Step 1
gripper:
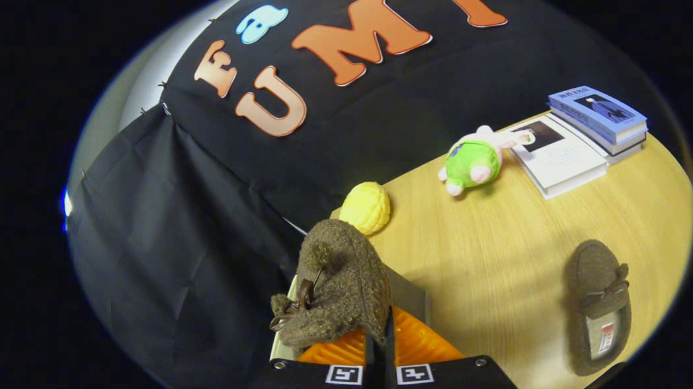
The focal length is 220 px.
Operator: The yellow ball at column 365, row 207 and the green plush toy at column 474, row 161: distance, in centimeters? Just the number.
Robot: 29.5
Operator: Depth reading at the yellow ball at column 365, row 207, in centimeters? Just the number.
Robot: 55.0
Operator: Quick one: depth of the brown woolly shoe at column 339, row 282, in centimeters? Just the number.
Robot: 12.4
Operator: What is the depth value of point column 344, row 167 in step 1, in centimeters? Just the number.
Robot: 84.5
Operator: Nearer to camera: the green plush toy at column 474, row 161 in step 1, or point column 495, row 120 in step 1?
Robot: green plush toy at column 474, row 161 in step 1
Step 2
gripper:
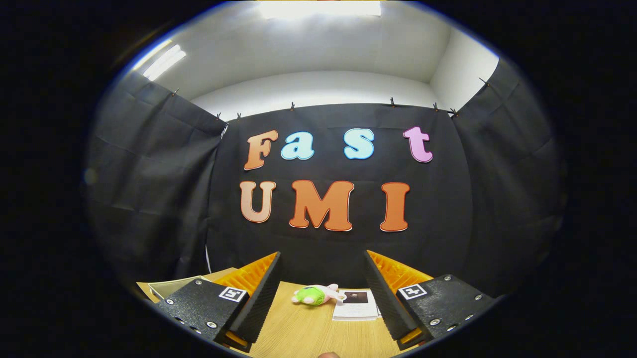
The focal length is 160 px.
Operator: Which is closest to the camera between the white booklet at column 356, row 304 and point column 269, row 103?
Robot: white booklet at column 356, row 304
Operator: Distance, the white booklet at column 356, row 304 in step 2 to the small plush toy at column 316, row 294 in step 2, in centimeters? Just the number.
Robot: 17.1
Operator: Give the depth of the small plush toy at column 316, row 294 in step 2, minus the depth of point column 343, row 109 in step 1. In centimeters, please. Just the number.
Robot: -21.0
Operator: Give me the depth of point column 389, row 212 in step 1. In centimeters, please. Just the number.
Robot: 60.7
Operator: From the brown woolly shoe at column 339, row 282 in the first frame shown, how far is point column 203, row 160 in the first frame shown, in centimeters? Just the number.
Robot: 114.5
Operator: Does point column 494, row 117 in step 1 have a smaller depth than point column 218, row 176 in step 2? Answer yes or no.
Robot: Yes
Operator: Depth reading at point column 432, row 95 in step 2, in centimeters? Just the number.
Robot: 158.0
